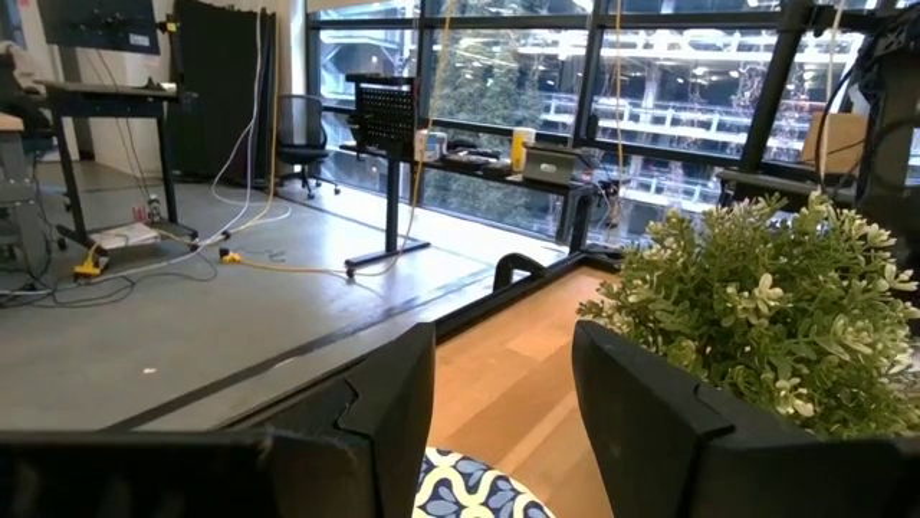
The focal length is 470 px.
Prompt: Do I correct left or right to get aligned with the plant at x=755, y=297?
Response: right

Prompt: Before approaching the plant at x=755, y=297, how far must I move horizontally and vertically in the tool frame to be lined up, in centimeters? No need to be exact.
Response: right by 13 cm, then down by 4 cm

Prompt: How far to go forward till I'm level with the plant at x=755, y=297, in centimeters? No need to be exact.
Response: about 11 cm

